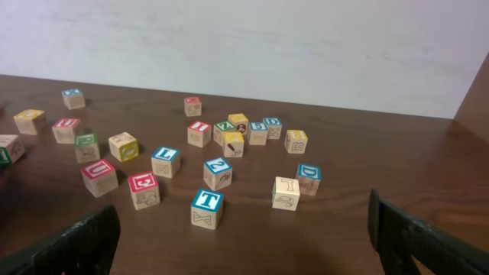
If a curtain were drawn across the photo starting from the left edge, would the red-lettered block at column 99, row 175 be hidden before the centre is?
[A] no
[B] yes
B

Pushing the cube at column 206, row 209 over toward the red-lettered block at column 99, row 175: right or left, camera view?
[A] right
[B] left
B

